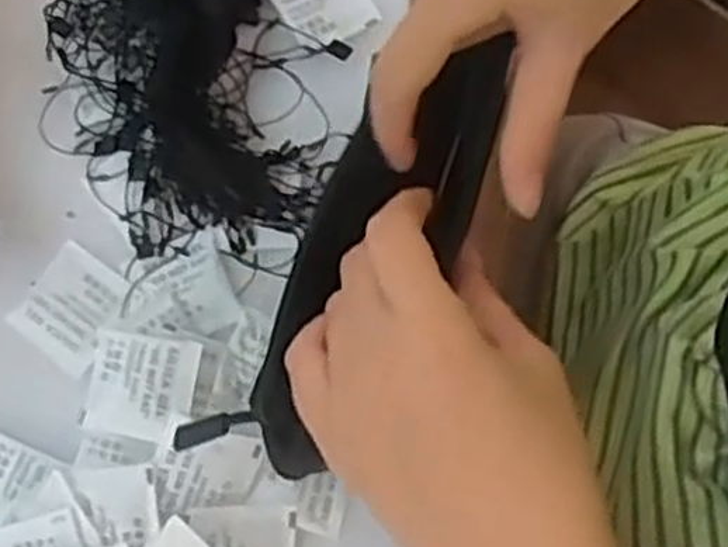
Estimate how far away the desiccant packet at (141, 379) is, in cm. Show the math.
Edge pixels: (151, 335), (131, 439)
Real span ≈ 4.0 cm
Apparent span = √((151 - 131)² + (439 - 335)²) = 106 px
Focal length ≈ 1010 px
Distance from the camera = focal length × real span / apparent span = 1010 × 4.0 / 106 = 38.1 cm
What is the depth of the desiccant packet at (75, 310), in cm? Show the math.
Edge pixels: (109, 266), (41, 352)
Real span ≈ 4.4 cm
Apparent span = √((109 - 41)² + (352 - 266)²) = 110 px
Distance from the camera = focal length × real span / apparent span = 1010 × 4.4 / 110 = 40.4 cm
